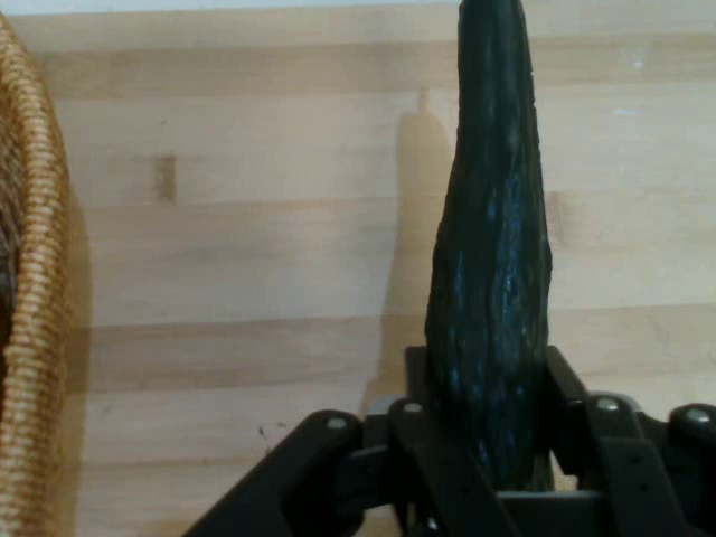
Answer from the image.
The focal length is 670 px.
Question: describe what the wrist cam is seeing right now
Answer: A black gripper is at the bottom of the view, with a long dark green cucumber between its jaws. Below it is a light wooden surface with a striped grain. The edge of a tan woven basket shows on the left.

Question: What's the range from the camera to the point at 313,215? Answer in inches.
Answer: about 10.6 inches

Question: depth from camera for the long dark green cucumber at pixel 492,280
Answer in inches.
Answer: about 6.3 inches

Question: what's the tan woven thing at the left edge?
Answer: a basket

Question: What is the distance between the point at 115,358 and the point at 668,22, measured point to point? Answer in inches.
Answer: about 10.9 inches

Question: Estimate how far the long dark green cucumber at pixel 492,280 lies from the point at pixel 245,223 in the physical scene. Answer in inches.
Answer: about 5.3 inches

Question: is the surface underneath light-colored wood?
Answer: yes, light wood

